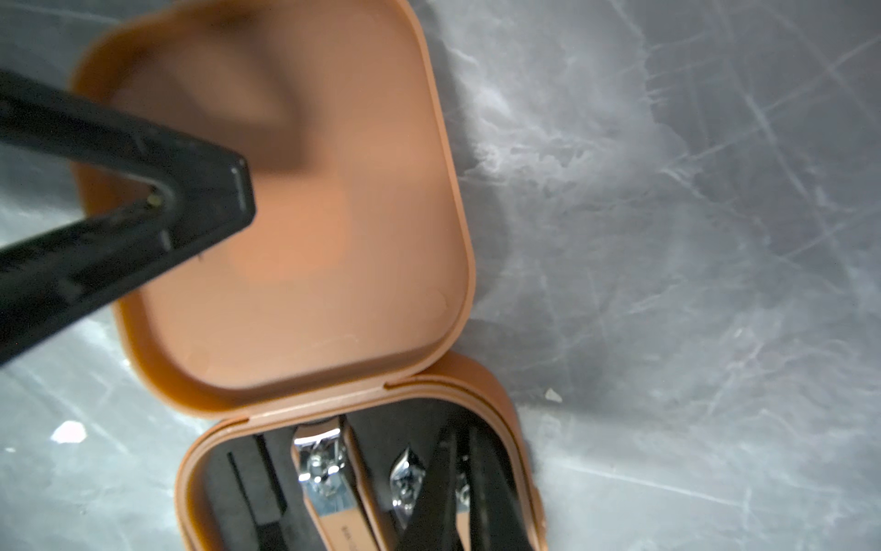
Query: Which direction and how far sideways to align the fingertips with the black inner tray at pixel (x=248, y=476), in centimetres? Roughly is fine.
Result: 7 centimetres to the left, more or less.
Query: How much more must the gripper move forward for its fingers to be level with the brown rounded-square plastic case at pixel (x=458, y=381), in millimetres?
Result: Around 6 millimetres forward.
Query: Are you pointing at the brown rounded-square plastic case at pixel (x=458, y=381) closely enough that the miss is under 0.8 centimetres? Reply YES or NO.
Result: NO
